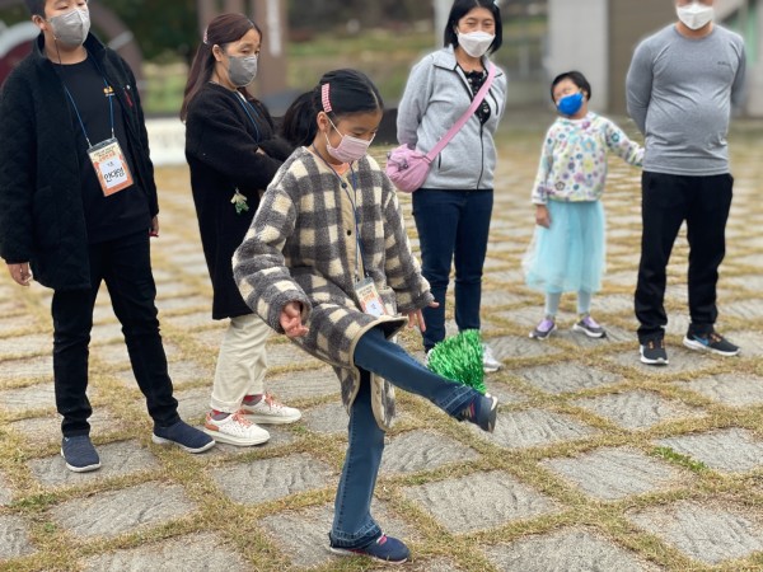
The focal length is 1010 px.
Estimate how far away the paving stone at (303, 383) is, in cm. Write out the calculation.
Opposite edges: (267, 389), (337, 379)
Physical size: about 32.4 cm
Size in the image = sqrt((337 - 267)^2 + (389 - 379)^2) = 71 px
Depth = focal length * physical size / size in the image = 1010 * 32.4 / 71 = 460.9 cm
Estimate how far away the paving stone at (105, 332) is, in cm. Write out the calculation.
Opposite edges: (90, 339), (123, 333)
Physical size: about 18.5 cm
Size in the image = sqrt((123 - 90)^2 + (339 - 333)^2) = 34 px
Depth = focal length * physical size / size in the image = 1010 * 18.5 / 34 = 549.6 cm
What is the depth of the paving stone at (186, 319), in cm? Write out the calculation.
Opposite edges: (162, 320), (217, 320)
Physical size: about 32.4 cm
Size in the image = 217 - 162 = 55 px
Depth = focal length * physical size / size in the image = 1010 * 32.4 / 55 = 595.0 cm
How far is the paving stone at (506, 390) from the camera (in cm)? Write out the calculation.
Opposite edges: (486, 379), (526, 401)
Physical size: about 19.9 cm
Size in the image = sqrt((526 - 486)^2 + (401 - 379)^2) = 46 px
Depth = focal length * physical size / size in the image = 1010 * 19.9 / 46 = 436.9 cm
